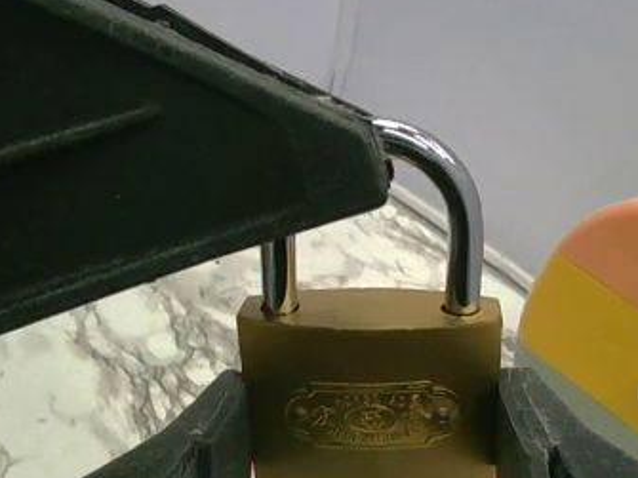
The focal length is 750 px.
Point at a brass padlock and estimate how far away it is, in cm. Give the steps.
Position in the image: (368, 381)
Edge pixels: (239, 313), (499, 313)
Size in the image = 499 - 239 = 260 px
Actual size ≈ 4.7 cm
Distance from the camera = focal length · actual size / size in the image = 750 · 4.7 / 260 = 13.6 cm
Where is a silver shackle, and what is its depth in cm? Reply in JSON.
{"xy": [402, 139], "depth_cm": 13.2}
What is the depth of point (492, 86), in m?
0.794
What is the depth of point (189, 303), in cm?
64.9
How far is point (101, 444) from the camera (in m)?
0.510
